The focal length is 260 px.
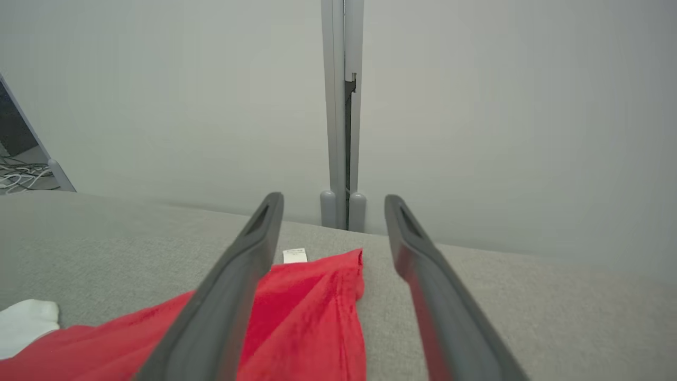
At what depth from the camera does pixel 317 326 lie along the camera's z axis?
0.222 meters

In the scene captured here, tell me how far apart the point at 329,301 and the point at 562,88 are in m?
0.468

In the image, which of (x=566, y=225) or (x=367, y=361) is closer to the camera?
(x=367, y=361)

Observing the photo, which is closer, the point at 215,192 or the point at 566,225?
the point at 566,225

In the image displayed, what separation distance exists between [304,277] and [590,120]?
0.508 m

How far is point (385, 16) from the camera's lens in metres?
0.392

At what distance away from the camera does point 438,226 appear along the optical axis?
22.93 inches

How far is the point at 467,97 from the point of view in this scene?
42.7 cm

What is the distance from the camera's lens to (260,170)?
1.969 ft

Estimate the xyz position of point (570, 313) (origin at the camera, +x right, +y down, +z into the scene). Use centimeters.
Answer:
(22.4, 11.9, 23.5)

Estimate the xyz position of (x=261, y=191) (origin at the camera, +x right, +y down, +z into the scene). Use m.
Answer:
(-0.187, 0.008, 0.634)

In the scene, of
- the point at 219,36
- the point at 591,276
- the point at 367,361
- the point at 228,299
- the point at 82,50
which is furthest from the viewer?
the point at 82,50

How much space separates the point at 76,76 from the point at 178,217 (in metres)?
0.533

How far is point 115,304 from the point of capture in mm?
233

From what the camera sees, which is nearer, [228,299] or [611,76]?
[228,299]

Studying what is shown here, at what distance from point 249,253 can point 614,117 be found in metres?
0.581

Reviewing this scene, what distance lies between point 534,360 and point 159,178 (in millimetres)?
825

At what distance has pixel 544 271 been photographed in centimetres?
28.5

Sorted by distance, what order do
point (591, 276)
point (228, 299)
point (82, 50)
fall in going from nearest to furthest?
point (228, 299), point (591, 276), point (82, 50)

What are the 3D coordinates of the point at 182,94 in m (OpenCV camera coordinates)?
(-0.327, -0.199, 0.538)

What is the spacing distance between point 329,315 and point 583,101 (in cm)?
49.5

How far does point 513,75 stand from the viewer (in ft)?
1.296

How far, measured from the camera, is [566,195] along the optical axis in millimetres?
475
